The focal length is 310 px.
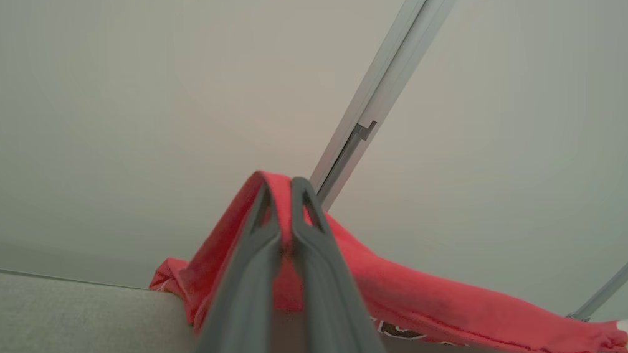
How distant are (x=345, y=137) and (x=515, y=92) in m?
0.303

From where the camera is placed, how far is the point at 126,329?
20.1 cm

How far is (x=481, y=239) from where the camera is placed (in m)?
0.685

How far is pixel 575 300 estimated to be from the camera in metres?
0.941

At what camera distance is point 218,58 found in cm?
37.7

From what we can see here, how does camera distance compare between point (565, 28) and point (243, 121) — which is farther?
point (565, 28)

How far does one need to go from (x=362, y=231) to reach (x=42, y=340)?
0.490m

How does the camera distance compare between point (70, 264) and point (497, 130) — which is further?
point (497, 130)

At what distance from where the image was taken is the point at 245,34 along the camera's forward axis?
0.372m

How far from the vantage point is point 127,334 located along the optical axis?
7.80 inches

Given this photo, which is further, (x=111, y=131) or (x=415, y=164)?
(x=415, y=164)

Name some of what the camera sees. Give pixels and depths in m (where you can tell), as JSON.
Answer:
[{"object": "red garment", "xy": [432, 307]}, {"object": "slanted metal rail", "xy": [394, 65], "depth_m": 0.451}, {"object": "pale wall", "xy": [83, 76], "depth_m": 0.342}]

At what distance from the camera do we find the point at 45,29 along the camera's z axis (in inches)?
12.17

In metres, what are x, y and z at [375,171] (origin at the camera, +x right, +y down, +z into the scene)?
(0.104, -0.009, 0.530)

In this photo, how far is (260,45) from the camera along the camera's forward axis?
1.258ft

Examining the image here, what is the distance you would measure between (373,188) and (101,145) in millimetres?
424

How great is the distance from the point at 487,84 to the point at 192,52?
0.454 m

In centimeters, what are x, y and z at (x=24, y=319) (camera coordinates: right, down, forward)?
(-18.1, 9.0, 17.4)
